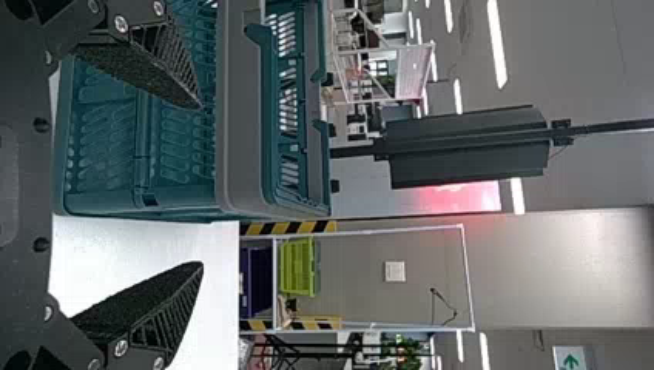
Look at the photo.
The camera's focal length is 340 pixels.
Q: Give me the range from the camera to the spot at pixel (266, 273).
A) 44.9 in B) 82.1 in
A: B)
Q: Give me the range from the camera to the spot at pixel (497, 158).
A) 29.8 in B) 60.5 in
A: B)
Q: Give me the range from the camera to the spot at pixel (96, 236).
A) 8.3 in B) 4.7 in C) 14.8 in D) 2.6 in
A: C)
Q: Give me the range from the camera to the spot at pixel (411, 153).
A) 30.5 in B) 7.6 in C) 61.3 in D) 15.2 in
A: C)
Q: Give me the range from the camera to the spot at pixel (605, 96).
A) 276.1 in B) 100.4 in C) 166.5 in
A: B)
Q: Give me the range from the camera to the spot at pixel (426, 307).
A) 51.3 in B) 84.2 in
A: B)
